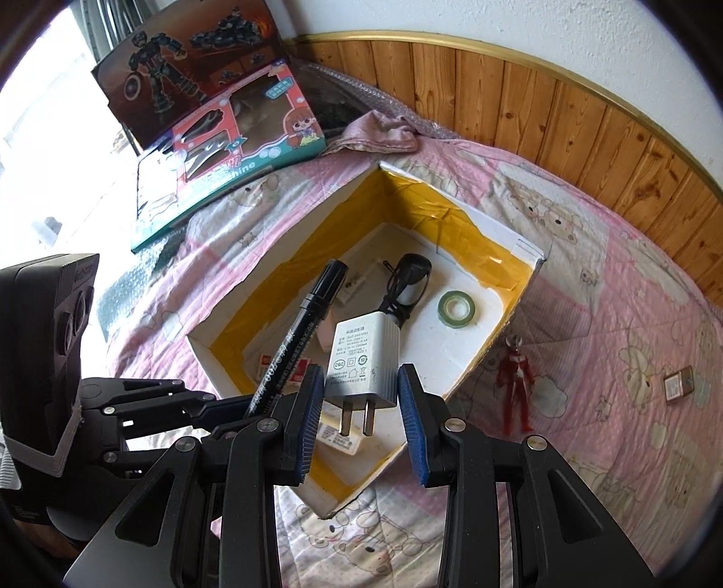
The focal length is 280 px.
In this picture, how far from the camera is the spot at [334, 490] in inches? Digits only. 8.7
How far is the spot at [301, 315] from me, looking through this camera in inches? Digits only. 5.8
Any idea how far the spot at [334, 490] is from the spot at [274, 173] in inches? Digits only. 19.7
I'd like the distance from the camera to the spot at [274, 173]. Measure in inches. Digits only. 18.2
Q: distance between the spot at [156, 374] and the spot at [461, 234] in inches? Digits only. 20.0
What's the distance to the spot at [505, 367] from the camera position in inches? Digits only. 11.7
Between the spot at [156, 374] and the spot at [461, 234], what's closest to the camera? spot at [461, 234]
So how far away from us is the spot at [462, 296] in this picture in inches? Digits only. 13.3
